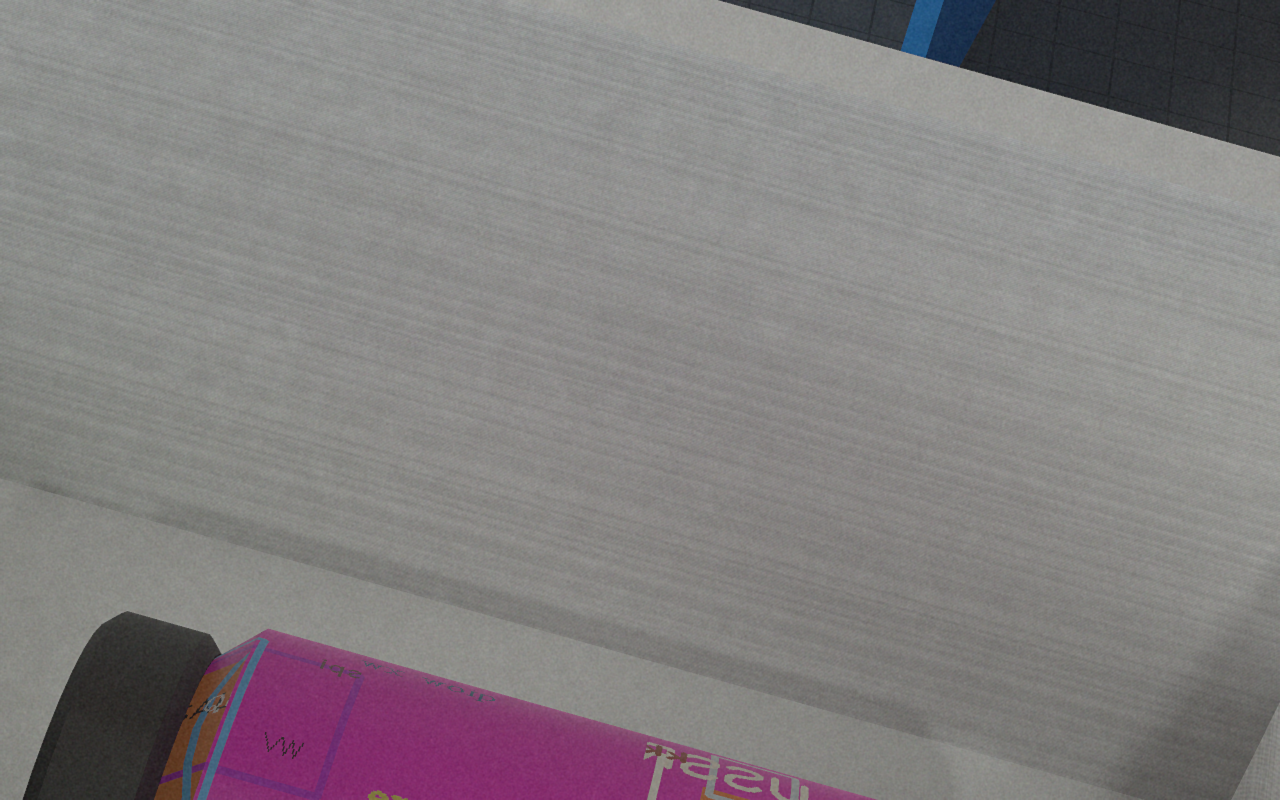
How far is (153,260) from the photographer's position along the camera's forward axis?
0.503m

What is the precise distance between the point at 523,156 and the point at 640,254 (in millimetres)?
22

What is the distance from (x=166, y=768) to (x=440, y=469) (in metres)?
0.099

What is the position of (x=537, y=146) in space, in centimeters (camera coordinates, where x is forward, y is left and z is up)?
(47.5, 1.4, 3.4)

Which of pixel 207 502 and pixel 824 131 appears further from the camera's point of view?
pixel 207 502

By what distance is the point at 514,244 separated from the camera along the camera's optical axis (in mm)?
488

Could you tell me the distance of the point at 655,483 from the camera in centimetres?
51.4

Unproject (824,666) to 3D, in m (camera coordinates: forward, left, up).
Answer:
(0.534, -0.028, -0.040)

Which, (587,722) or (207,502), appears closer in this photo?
(587,722)

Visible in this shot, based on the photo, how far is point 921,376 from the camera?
19.26 inches

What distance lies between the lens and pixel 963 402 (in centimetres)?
49.1

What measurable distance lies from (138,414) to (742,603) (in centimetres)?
9.3

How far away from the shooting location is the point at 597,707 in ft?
1.747

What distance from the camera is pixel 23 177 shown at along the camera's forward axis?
1.632 feet

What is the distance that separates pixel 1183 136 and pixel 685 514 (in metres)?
0.097

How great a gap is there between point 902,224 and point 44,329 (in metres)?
0.130

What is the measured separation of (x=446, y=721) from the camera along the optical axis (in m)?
0.441

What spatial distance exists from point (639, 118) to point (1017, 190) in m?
0.050

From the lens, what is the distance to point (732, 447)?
1.660 ft

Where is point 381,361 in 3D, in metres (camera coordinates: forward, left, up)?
(0.508, 0.037, 0.005)
